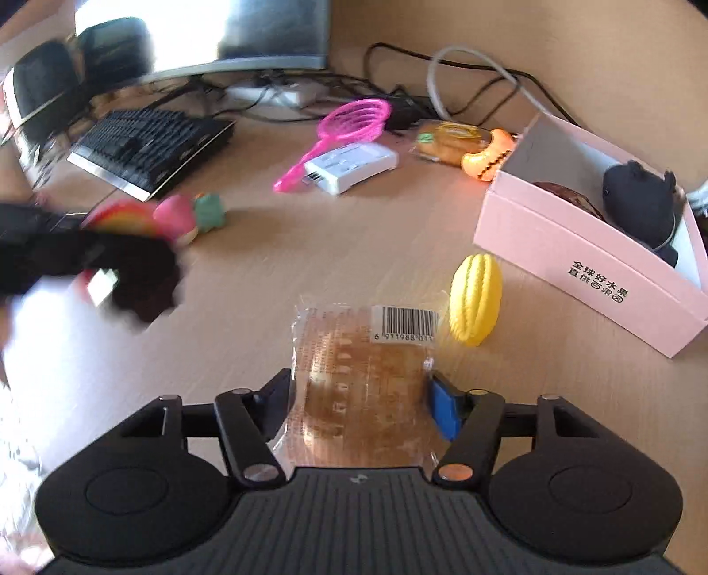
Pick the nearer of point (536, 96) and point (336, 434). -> Point (336, 434)
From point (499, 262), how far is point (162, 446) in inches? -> 9.4 inches
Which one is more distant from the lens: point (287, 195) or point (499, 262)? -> Point (287, 195)
